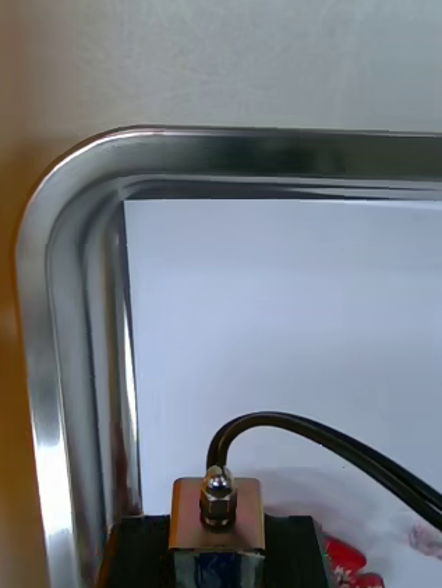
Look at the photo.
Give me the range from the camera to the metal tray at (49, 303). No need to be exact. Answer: 6 in or so.
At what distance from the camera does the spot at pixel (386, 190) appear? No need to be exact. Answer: Its depth is about 7 in.
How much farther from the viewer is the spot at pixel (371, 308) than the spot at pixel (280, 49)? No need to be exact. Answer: Roughly 1 in farther from the camera.
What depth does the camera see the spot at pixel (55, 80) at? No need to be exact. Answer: Approximately 6 in.
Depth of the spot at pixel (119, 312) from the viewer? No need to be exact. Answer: The spot at pixel (119, 312) sits about 7 in away.
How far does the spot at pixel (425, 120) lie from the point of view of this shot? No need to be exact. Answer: Around 6 in.
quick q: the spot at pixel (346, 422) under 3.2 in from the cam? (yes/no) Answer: no
